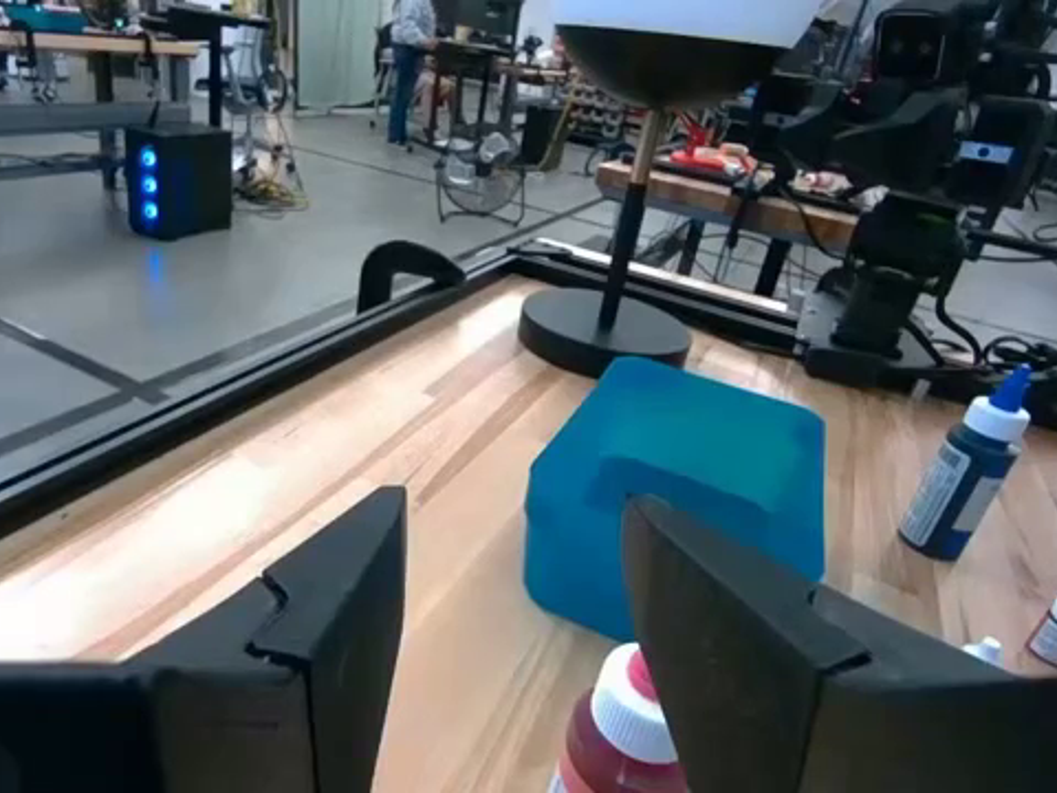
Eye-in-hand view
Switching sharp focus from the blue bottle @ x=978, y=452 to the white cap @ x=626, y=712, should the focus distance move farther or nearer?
nearer
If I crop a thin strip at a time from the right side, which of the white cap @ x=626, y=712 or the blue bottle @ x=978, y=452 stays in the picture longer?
the white cap
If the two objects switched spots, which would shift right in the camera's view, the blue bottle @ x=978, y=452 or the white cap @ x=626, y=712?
the white cap
